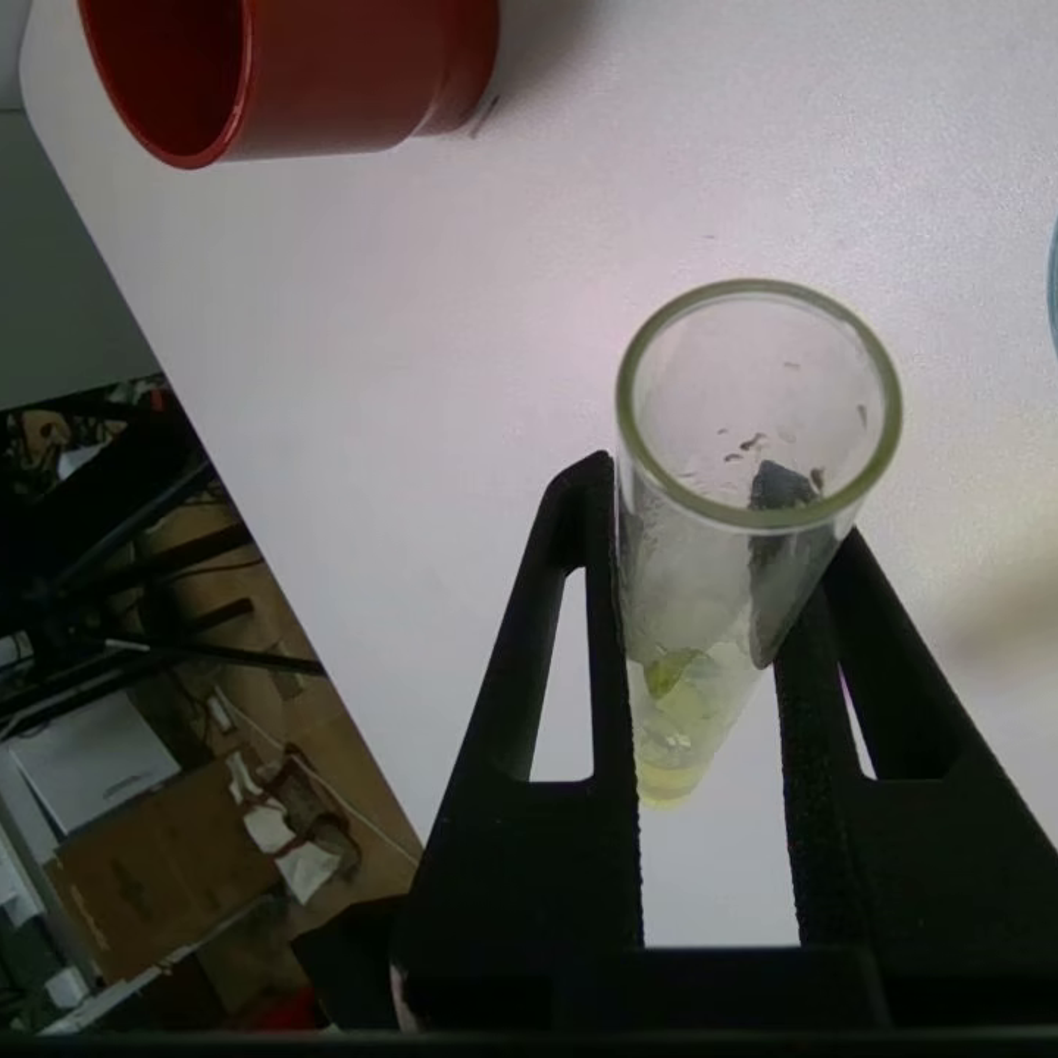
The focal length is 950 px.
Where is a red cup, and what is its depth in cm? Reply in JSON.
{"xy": [244, 78], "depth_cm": 22.4}
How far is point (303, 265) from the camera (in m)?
0.385
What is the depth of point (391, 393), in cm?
37.5
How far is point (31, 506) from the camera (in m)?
1.568
